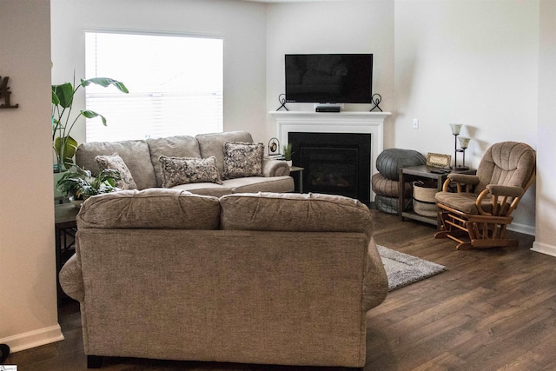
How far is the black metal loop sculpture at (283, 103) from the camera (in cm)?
741.8
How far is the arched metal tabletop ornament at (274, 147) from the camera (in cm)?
746.1
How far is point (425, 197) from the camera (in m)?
6.02
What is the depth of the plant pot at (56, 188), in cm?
480.9
